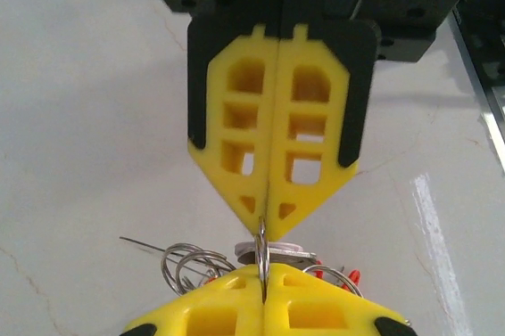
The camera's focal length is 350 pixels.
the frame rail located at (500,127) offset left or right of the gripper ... Right: 21.2 centimetres
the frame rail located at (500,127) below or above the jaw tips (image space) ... Above
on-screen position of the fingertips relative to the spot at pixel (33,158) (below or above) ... Below
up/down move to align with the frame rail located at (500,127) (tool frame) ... Down: 4.2 centimetres
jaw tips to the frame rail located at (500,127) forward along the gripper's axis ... 22.2 centimetres
